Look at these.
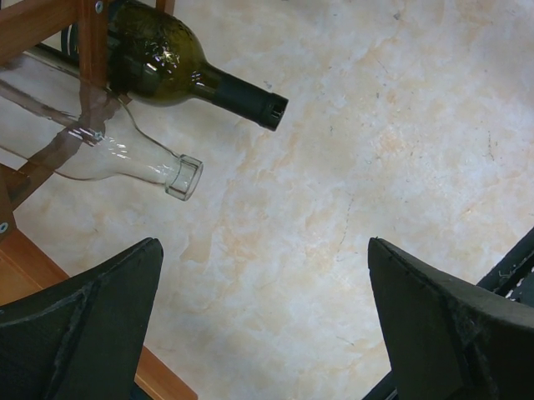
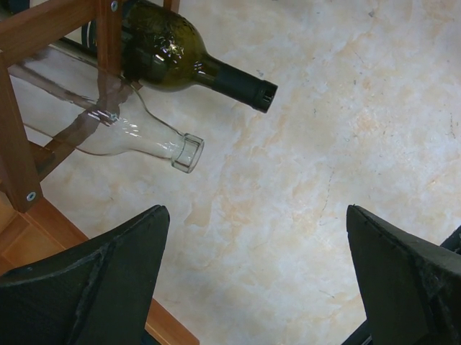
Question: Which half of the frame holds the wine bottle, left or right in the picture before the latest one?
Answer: left

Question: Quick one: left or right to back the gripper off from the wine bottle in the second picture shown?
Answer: right

